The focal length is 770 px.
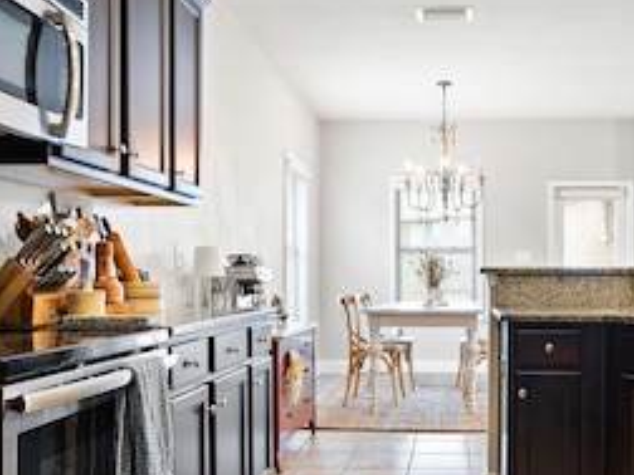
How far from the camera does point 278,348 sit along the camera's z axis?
163 inches

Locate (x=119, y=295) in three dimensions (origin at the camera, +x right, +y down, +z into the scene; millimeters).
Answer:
(-668, 205, 2745)

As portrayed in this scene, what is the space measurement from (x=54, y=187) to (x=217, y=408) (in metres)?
0.96

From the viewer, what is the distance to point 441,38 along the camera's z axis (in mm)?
5173

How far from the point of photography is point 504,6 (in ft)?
14.6

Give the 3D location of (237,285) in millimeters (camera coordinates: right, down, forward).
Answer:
(-382, 245, 3924)

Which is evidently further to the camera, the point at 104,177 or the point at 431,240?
the point at 431,240

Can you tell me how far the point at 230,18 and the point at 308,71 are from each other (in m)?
1.46

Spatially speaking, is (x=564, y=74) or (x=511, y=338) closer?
(x=511, y=338)

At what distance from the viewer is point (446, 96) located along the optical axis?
6.95 meters

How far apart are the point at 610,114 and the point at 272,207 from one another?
12.5ft

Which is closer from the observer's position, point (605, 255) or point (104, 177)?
point (104, 177)

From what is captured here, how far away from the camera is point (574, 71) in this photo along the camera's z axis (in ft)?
19.5

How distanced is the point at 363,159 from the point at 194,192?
4976mm

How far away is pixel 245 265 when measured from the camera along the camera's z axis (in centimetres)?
401

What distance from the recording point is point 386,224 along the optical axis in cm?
813

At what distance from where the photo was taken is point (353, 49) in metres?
5.49

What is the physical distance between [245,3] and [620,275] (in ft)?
8.49

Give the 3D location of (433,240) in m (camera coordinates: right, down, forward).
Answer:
(1.27, 0.03, 8.15)

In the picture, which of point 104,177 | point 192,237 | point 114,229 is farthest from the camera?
point 192,237

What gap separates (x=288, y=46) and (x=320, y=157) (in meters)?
2.81

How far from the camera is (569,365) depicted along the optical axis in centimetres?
284

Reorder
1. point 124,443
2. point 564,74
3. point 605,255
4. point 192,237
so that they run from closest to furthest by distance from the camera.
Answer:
point 124,443 < point 192,237 < point 564,74 < point 605,255
